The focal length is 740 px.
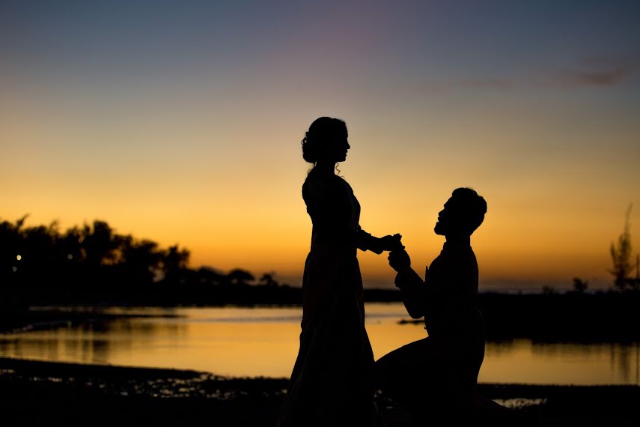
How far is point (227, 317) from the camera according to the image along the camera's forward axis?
6713cm

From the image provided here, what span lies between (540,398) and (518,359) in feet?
45.9

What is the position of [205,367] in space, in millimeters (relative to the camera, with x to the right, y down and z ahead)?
(-3902, 5242, 25287)

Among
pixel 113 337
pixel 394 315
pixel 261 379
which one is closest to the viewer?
pixel 261 379

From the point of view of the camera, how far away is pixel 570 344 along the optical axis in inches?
1499

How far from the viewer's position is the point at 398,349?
5.79 metres

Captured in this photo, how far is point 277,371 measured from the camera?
2406cm

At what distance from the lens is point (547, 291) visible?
77.1 metres

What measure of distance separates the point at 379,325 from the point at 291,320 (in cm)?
1139

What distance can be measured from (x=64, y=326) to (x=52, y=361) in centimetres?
2394

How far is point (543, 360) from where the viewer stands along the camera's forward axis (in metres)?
29.1

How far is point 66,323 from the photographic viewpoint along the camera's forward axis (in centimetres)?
4957

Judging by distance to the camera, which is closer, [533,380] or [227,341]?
[533,380]

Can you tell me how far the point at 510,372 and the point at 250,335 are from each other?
63.6ft

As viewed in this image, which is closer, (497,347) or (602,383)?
(602,383)

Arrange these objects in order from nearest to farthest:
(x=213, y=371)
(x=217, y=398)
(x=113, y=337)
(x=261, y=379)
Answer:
(x=217, y=398) → (x=261, y=379) → (x=213, y=371) → (x=113, y=337)

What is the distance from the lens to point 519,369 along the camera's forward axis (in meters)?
25.7

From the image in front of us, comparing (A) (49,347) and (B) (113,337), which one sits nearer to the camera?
(A) (49,347)

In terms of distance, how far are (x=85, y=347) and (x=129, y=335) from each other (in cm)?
823

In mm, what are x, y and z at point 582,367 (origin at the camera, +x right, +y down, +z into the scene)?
(9498, 5563, 26869)

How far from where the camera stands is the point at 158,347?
33.0 m

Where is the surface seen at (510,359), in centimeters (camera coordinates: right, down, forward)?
(754, 575, 2935)

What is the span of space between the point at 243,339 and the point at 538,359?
1534 centimetres
